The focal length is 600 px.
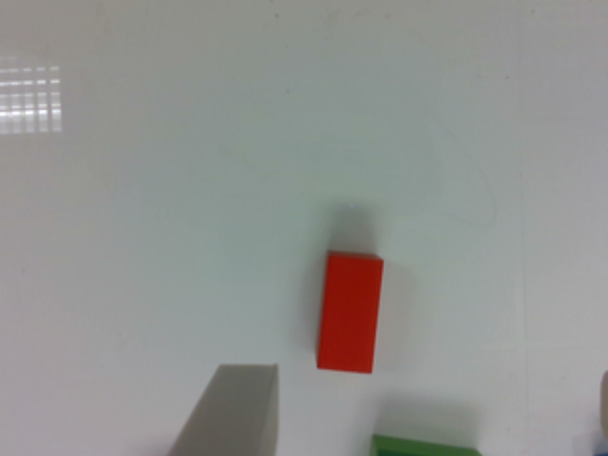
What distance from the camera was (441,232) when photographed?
323 millimetres

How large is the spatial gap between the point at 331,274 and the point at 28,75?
0.191m

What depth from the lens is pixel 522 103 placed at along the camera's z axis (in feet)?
1.055

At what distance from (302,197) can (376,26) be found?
0.099 meters

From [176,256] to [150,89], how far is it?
0.294ft

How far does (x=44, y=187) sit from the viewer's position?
1.059ft

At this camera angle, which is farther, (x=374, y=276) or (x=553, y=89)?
(x=553, y=89)

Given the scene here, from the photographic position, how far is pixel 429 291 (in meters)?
0.325

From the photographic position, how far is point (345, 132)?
12.67 inches

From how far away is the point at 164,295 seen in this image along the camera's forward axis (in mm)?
325

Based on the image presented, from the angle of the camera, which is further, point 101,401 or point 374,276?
point 101,401

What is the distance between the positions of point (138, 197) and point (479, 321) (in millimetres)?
194

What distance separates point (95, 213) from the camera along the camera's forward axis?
0.323 metres

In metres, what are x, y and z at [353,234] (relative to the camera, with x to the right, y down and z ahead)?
(0.026, 0.004, 0.324)

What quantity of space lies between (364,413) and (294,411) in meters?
0.038

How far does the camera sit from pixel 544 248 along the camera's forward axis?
1.063ft

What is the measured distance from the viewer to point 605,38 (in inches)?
12.65

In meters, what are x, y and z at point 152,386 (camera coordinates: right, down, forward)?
(-0.081, 0.085, 0.327)

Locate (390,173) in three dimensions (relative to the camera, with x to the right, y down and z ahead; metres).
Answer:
(0.046, -0.029, 0.323)

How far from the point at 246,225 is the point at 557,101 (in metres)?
0.178
